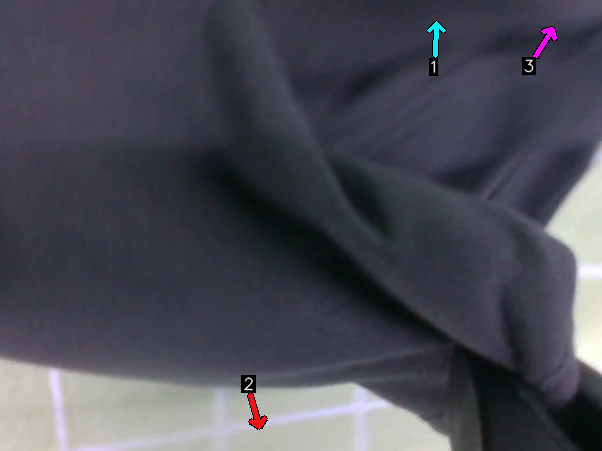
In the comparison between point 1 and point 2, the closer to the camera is point 1.
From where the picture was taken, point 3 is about 168mm away.
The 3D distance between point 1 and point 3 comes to 35mm.
